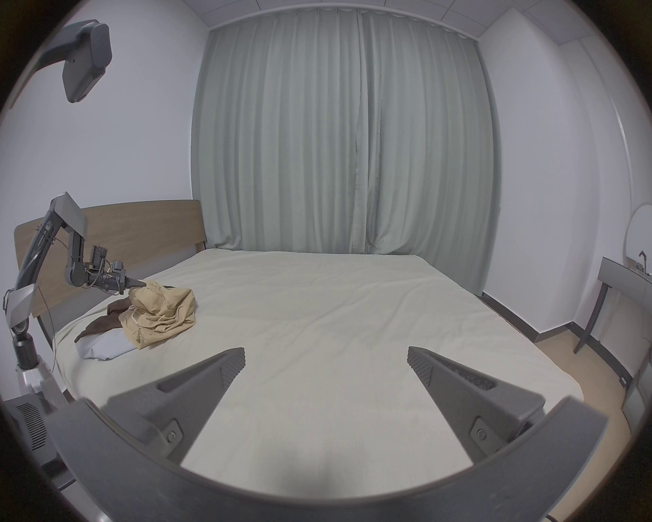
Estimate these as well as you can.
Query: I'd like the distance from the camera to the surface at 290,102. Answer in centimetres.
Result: The photo places the surface at 290,102 at a depth of 109.5 centimeters.
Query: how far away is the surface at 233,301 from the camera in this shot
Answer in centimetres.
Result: The surface at 233,301 has a depth from the camera of 68.2 centimeters.
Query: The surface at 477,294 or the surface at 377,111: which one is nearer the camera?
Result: Of the two, the surface at 477,294 and the surface at 377,111, the one nearest the camera is the surface at 377,111.
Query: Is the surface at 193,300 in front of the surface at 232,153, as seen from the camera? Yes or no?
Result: Yes.
